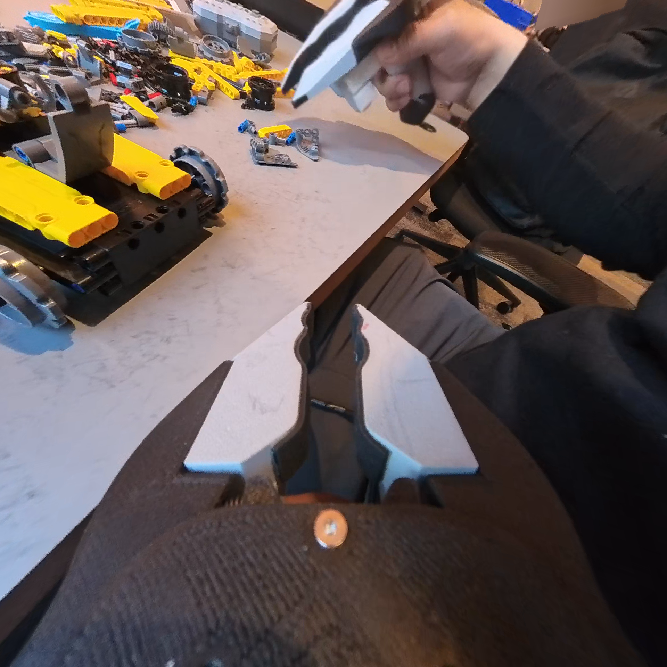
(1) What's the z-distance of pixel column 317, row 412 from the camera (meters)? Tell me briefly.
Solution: The distance between the lens and pixel column 317, row 412 is 0.231m.
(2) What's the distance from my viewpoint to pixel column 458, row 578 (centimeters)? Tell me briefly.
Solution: The estimated depth of pixel column 458, row 578 from the camera is 4.4cm.
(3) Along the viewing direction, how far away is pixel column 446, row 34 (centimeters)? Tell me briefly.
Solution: From where the picture was taken, pixel column 446, row 34 is about 24.5cm away.
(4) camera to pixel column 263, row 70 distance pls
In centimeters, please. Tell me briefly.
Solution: Looking through the camera, pixel column 263, row 70 is about 35.7cm away.
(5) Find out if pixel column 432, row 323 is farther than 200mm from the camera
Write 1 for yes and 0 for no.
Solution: 1
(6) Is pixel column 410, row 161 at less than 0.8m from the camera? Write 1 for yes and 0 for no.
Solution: 1
